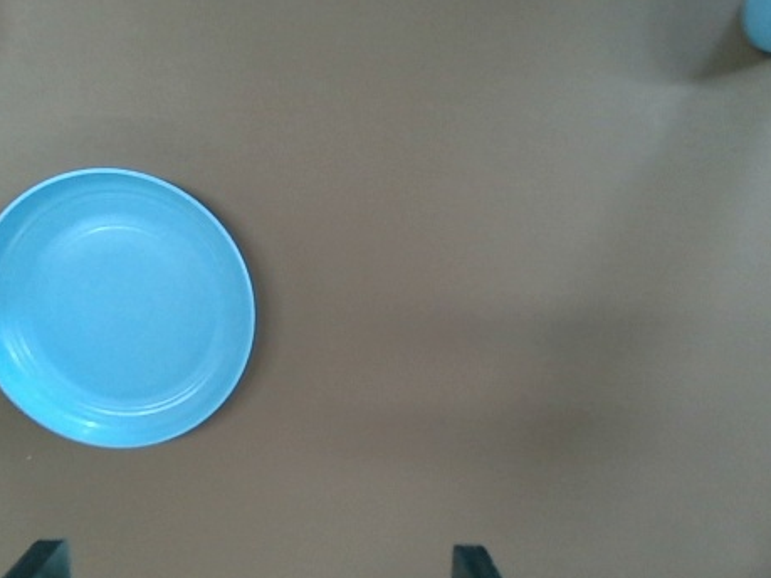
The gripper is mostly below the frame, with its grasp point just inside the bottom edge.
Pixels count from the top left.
[INFO] the blue plate at pixel <113, 294> depth along approach from the jaw tips: 12.3 inches
[INFO] lateral correction for the blue plate at pixel <113, 294>: left
[INFO] Cam-frame TCP up/down to face the blue plate at pixel <113, 294>: up
